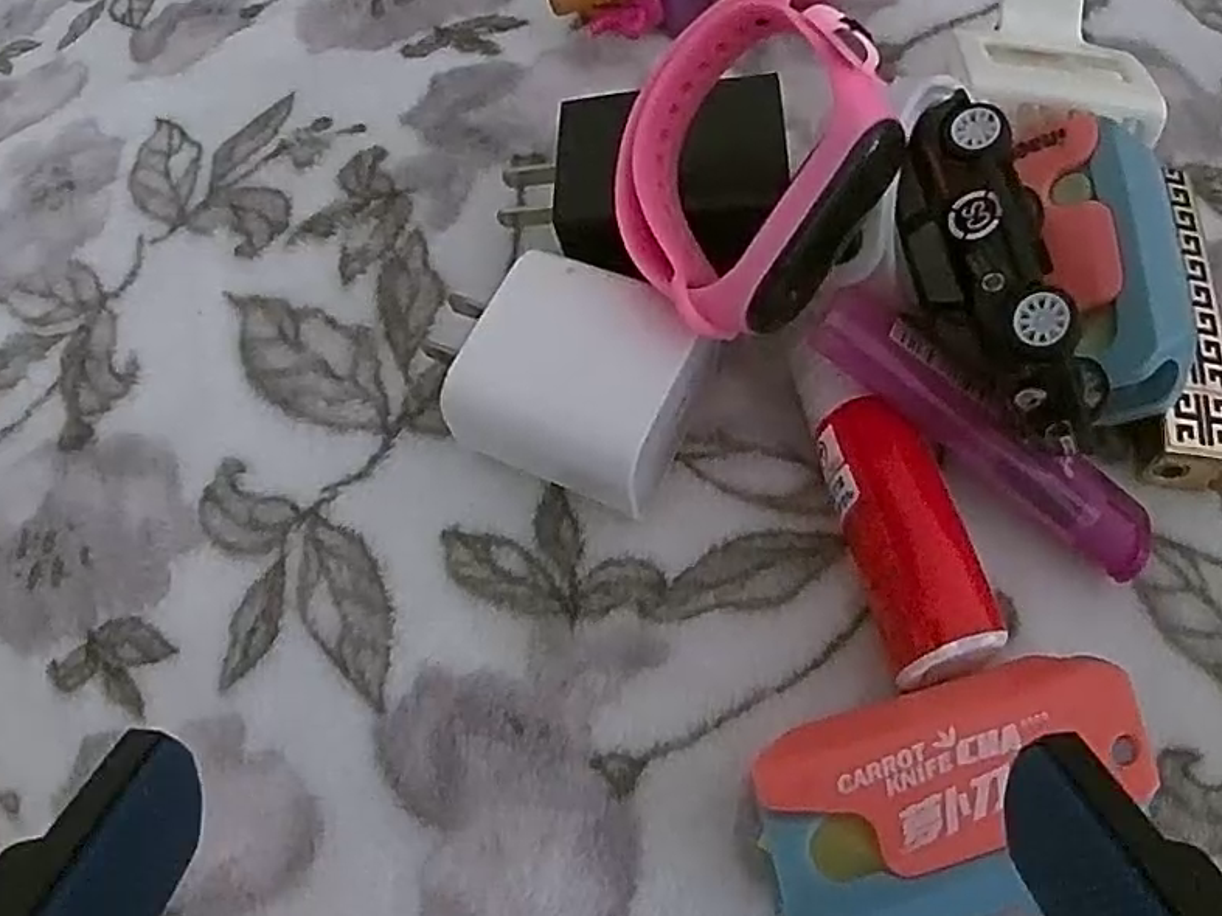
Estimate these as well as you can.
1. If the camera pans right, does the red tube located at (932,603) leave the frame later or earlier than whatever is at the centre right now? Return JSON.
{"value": "later"}
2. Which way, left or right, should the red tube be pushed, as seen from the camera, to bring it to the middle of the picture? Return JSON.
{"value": "left"}
